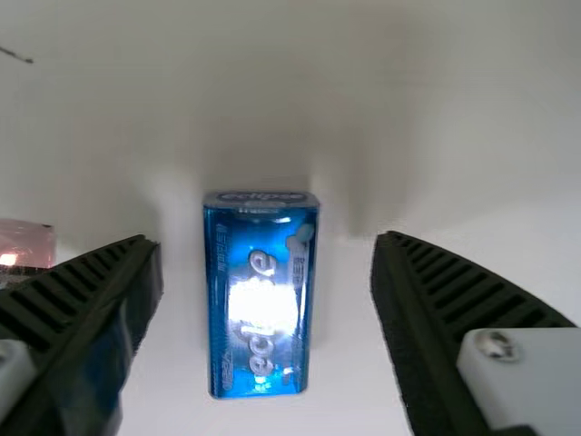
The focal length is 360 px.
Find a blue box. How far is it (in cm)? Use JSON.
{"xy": [222, 272], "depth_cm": 11.5}
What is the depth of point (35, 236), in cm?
12.3
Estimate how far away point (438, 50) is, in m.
0.12
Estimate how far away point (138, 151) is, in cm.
12.1
